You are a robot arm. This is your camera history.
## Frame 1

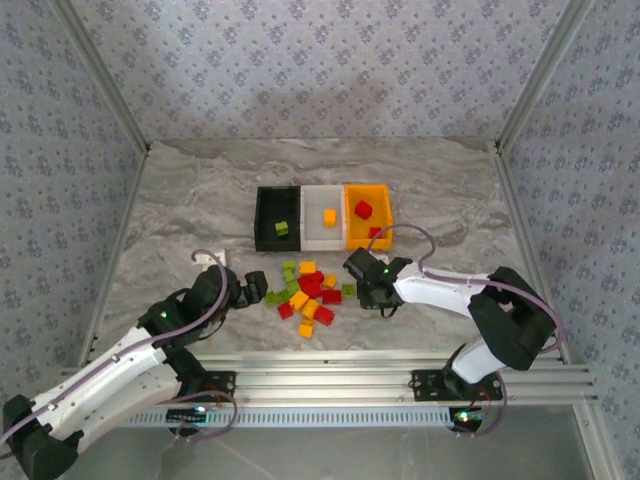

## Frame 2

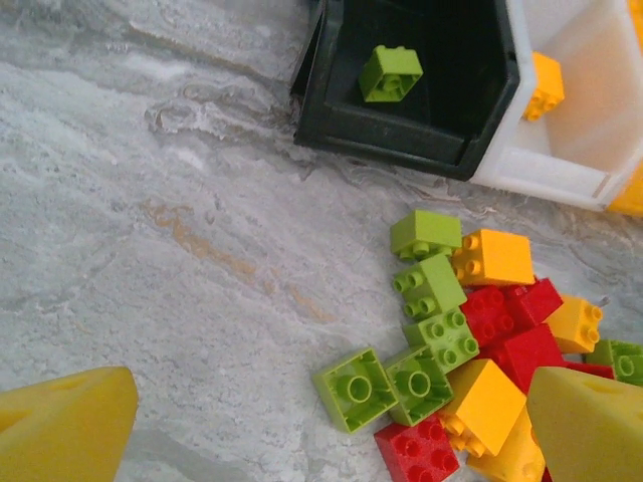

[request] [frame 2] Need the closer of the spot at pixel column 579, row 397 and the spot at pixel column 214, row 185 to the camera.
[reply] the spot at pixel column 579, row 397
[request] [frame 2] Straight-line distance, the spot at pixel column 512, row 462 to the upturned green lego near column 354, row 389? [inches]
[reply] about 3.7 in
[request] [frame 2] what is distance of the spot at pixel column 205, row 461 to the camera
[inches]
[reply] about 7.3 in
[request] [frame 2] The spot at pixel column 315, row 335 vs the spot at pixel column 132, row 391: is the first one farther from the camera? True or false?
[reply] true
